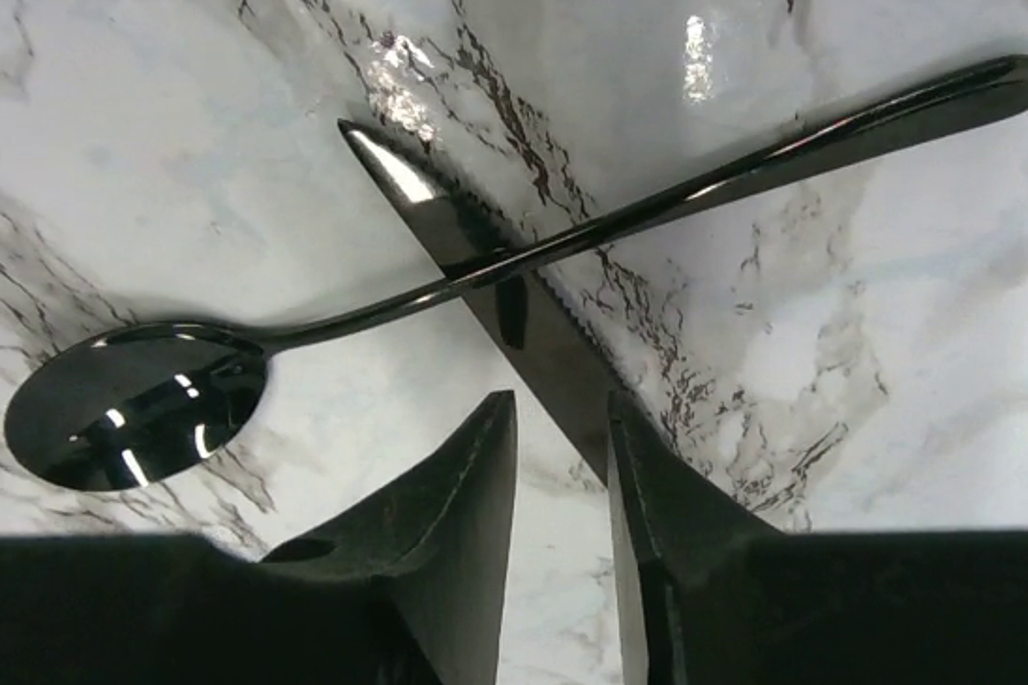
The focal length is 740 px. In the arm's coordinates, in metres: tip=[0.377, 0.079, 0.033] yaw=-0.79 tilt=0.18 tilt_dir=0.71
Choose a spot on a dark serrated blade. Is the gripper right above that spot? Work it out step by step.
Dark serrated blade: at (558, 359)
Going straight down, the gripper lands at: (561, 358)
Gap right in the image ≈ 0.000 m
Gap up in the image ≈ 0.000 m
Image right, in the arm's axes = (cos(yaw), sin(yaw)) = (cos(-0.79), sin(-0.79)) = (0.704, -0.710)
Image up, in the arm's axes = (-sin(yaw), cos(yaw)) = (0.710, 0.704)
Move = gap right · image right + gap up · image up = 0.000 · (0.704, -0.710) + 0.000 · (0.710, 0.704) = (0.000, 0.000) m
Goal = tip + move = (0.377, 0.079) + (0.000, 0.000) = (0.377, 0.079) m
Length of the move = √(0.000² + 0.000²) = 0.000 m
Lined up (within 0.02 m)? 0.000 < 0.02, so yes
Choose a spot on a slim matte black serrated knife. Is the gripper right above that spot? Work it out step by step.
Slim matte black serrated knife: at (524, 318)
Going straight down, the gripper lands at: (561, 358)
Gap right in the image ≈ -0.007 m
Gap up in the image ≈ 0.011 m
Image right, in the arm's axes = (cos(yaw), sin(yaw)) = (cos(-0.79), sin(-0.79)) = (0.704, -0.710)
Image up, in the arm's axes = (-sin(yaw), cos(yaw)) = (0.710, 0.704)
Move = gap right · image right + gap up · image up = -0.007 · (0.704, -0.710) + 0.011 · (0.710, 0.704) = (0.003, 0.013) m
Goal = tip + move = (0.377, 0.079) + (0.003, 0.013) = (0.380, 0.092) m
Length of the move = √(0.003² + 0.013²) = 0.013 m
Lined up (within 0.02 m)? 0.013 < 0.02, so yes
